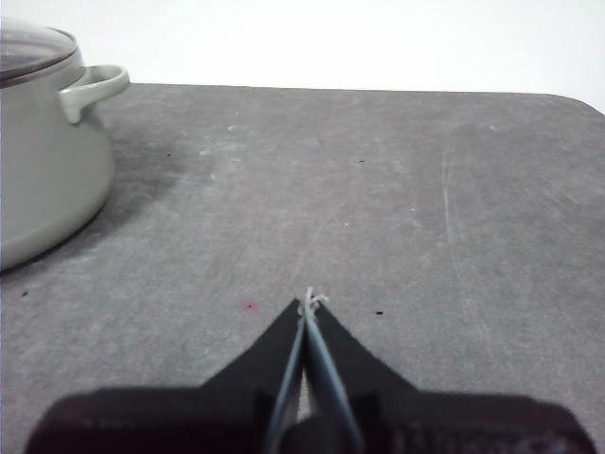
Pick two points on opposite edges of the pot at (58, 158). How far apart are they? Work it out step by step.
Real size ≈ 16.7 cm
Opposite edges: (64, 32), (64, 237)
Size in pixels = 237 - 32 = 205 px
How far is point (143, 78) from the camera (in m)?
0.72
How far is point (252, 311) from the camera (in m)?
0.28
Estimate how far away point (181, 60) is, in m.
0.70
